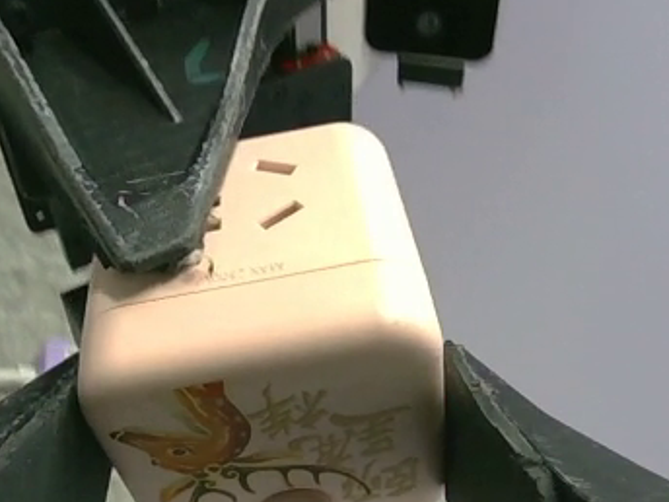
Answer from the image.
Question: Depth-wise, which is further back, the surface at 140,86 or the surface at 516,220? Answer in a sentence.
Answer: The surface at 516,220 is further away.

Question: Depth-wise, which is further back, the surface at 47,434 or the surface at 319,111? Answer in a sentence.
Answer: The surface at 319,111 is further away.

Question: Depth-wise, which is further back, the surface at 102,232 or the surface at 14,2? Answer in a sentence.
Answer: The surface at 14,2 is further away.

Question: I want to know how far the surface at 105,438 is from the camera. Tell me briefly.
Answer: 11.9 cm.

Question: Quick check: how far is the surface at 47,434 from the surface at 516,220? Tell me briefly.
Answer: Best guess: 74.8 cm.

